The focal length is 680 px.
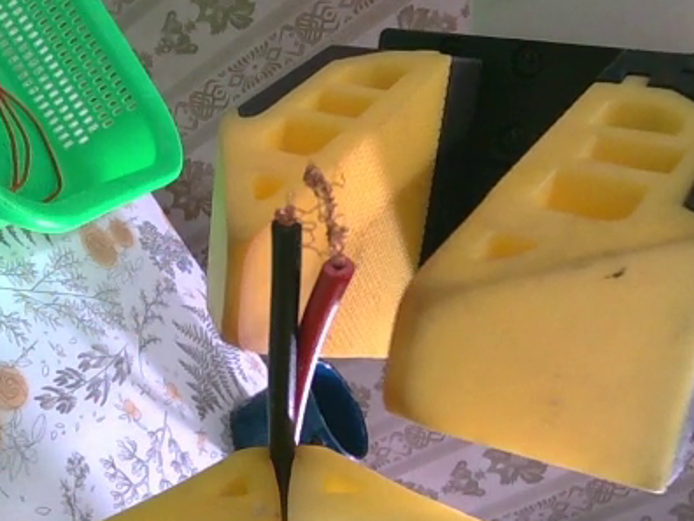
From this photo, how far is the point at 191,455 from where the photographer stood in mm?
507

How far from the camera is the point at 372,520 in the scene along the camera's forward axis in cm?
7.4

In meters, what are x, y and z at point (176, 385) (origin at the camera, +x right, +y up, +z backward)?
(-0.136, -0.099, -0.536)

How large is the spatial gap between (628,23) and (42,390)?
0.380 metres

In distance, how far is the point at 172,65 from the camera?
67.9cm

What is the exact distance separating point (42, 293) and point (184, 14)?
349mm

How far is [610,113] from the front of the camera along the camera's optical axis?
10.4 cm

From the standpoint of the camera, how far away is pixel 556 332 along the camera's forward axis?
73 mm

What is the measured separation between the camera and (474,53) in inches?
5.51

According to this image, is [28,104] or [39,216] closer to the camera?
[39,216]

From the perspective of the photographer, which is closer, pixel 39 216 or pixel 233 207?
pixel 233 207

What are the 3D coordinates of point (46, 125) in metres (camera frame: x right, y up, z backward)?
(-0.242, 0.109, -0.523)

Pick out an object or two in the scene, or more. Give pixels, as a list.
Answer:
- black cable (284,339)
- red cable (321,313)

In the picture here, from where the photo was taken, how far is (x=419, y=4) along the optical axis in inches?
24.98

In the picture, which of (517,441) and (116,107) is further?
(116,107)

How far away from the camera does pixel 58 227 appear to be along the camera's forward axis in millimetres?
340

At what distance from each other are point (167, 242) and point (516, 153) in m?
0.537

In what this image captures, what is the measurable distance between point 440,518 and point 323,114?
2.42 inches
